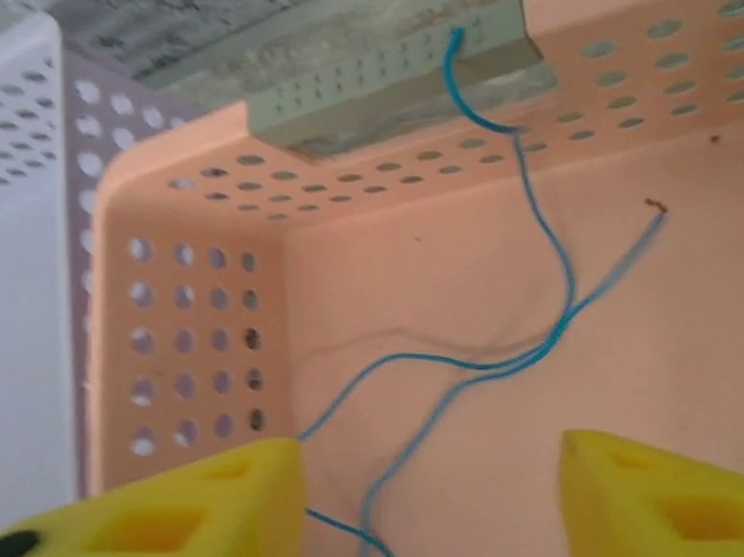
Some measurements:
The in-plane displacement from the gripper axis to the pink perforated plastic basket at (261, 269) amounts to 6 cm to the left and 5 cm down.
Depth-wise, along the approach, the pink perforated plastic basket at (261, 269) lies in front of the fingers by 14 cm.
